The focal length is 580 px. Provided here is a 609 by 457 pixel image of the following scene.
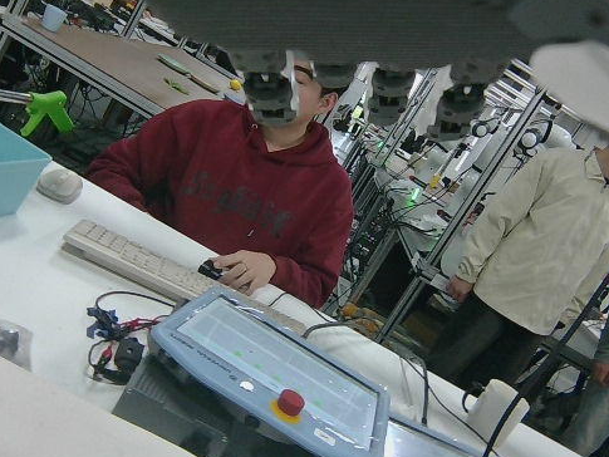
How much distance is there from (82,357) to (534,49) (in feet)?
2.338

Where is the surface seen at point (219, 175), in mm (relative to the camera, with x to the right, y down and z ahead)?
(-198, -125, 1361)

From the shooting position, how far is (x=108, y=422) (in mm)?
515

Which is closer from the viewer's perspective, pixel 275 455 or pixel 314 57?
pixel 314 57

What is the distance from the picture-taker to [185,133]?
1.375 meters

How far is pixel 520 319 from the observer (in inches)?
73.87

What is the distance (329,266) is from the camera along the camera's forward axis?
4.509 feet

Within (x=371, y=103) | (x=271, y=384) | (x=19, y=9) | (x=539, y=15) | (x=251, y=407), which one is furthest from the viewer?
(x=19, y=9)

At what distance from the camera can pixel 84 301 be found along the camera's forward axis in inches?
32.08

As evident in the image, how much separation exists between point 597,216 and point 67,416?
5.822ft

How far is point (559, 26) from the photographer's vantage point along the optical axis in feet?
0.262

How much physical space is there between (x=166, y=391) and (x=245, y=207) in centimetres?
77.2

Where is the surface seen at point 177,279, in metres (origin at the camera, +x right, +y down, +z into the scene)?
(-0.203, 0.081, 0.953)

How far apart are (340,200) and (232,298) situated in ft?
2.111

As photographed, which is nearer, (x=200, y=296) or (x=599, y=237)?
(x=200, y=296)

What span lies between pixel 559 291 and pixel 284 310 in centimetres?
114.3

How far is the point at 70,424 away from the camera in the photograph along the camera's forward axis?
1.616ft

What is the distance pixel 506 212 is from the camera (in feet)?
6.245

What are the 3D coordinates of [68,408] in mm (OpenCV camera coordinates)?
(-197, 150, 506)

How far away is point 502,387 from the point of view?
3.712ft

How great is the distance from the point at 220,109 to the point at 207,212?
262 mm

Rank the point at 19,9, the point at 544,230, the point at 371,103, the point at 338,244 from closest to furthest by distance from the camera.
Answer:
the point at 371,103, the point at 338,244, the point at 544,230, the point at 19,9

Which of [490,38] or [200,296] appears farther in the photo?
[200,296]
